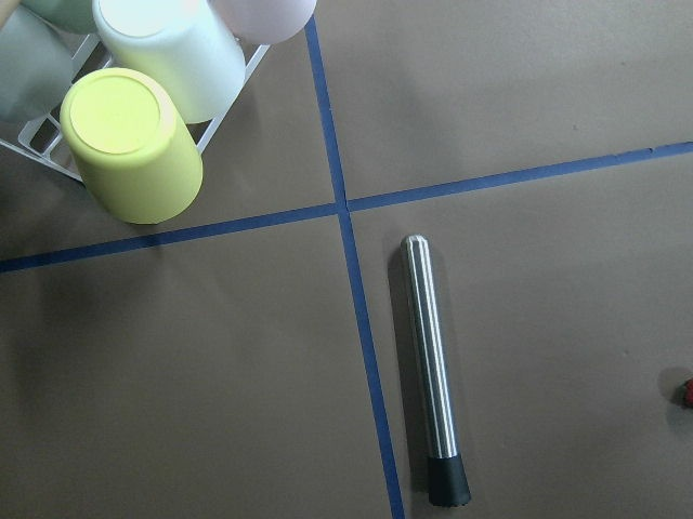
1. How far back from the lens is point column 224, row 76? Answer in a sentence.
It's roughly 31.9 cm from the lens.
2. Distance of point column 526, row 18 from the lens? Answer in a sentence.
It's roughly 43.0 cm from the lens.
3. What is the true 3D distance from point column 603, row 95 to point column 667, row 321? Tell me briefly.
Estimated: 19.6 cm.
4. Distance of point column 312, row 101 relative to point column 429, row 284? Tell me briefly.
Close to 18.1 cm.
5. what's the real distance point column 526, row 18 to point column 224, row 76
Tell me briefly.
Roughly 27.2 cm in a straight line.
6. does the camera sit more than 100 cm from point column 506, row 338
Reply YES or NO.
NO
